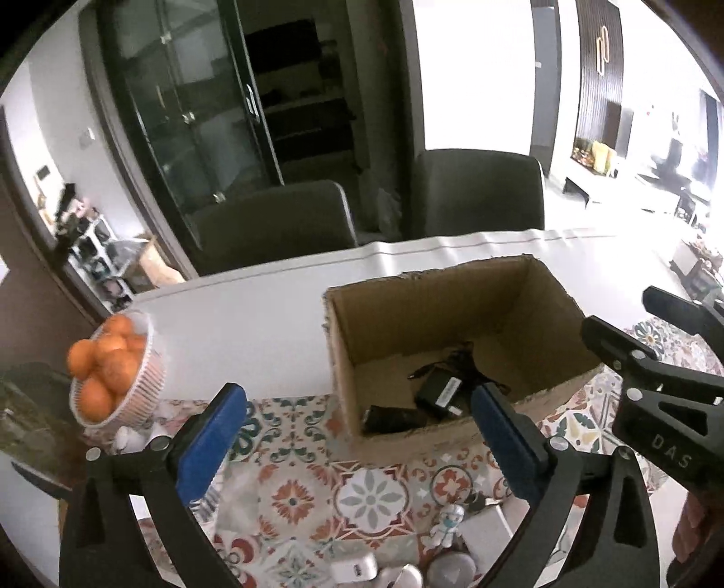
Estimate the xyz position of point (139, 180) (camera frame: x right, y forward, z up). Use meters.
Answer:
(-1.206, 1.050, 0.700)

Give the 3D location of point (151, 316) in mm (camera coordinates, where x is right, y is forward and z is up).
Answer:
(-474, 507, -21)

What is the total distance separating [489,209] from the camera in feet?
2.13

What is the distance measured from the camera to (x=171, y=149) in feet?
3.44

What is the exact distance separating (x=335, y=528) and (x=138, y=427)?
361 mm

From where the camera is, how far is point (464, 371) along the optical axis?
0.32 m

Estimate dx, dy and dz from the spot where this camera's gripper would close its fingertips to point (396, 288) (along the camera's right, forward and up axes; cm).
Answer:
(3.6, 13.7, 5.3)

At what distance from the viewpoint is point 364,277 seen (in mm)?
487

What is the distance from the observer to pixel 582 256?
17.83 inches

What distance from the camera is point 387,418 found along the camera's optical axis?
0.936 feet

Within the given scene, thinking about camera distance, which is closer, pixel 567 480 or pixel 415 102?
pixel 567 480

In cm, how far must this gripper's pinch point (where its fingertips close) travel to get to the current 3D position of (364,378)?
22.8

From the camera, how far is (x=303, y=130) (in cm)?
251.5

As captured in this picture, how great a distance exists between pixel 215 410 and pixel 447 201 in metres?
0.70

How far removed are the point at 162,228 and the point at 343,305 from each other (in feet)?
5.31

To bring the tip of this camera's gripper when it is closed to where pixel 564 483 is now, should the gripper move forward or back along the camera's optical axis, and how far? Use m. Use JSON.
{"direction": "back", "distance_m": 0.084}

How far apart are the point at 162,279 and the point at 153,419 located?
4.661ft

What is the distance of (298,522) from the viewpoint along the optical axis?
245mm

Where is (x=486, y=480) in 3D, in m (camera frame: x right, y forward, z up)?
(0.147, 0.250, -0.199)

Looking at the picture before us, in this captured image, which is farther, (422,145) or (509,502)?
(422,145)

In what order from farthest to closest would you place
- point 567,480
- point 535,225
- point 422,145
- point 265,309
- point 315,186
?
point 422,145 → point 535,225 → point 315,186 → point 265,309 → point 567,480

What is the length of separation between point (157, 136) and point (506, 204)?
5.302 feet

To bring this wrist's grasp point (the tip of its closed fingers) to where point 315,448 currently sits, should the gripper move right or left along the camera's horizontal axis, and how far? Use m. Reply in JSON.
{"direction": "left", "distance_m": 0.053}

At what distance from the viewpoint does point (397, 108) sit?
1.13 metres

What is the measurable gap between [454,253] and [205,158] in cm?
135.3

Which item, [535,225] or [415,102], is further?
[415,102]

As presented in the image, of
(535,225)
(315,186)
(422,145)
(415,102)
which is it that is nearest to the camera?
(315,186)
